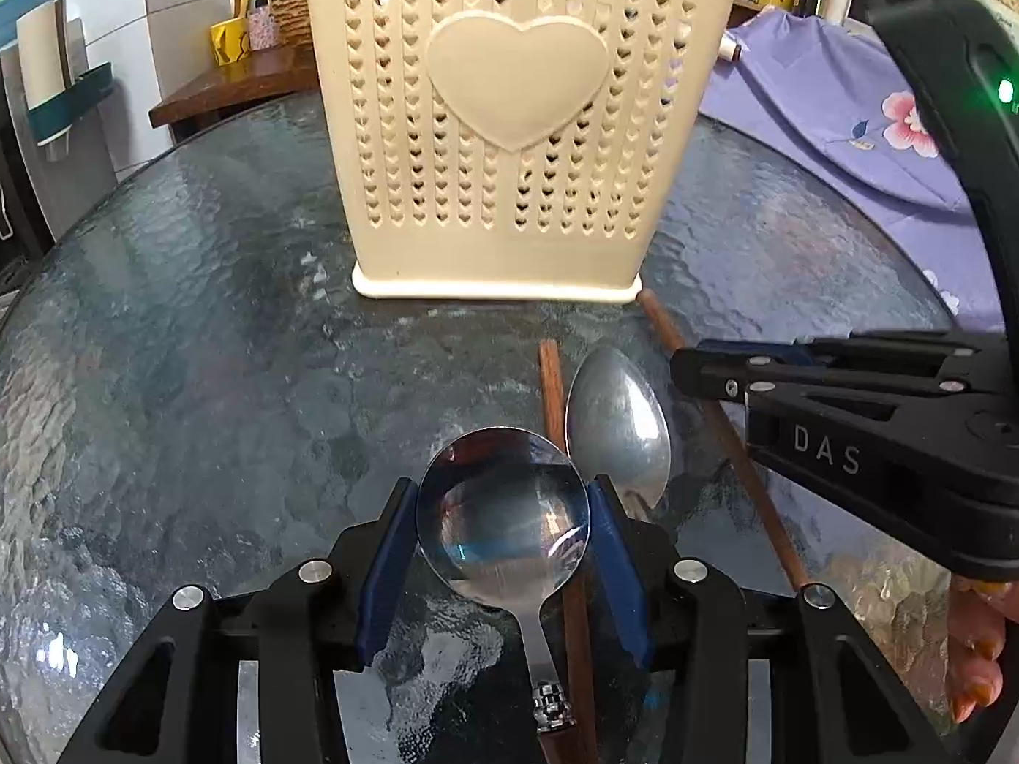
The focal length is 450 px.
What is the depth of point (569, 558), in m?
0.109
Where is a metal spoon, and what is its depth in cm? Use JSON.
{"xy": [617, 431], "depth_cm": 13.9}
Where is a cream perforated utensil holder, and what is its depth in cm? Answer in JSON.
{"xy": [516, 68], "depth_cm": 11.6}
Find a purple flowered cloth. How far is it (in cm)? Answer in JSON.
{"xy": [813, 91], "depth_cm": 57.6}
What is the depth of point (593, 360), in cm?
15.3
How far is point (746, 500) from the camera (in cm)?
14.0
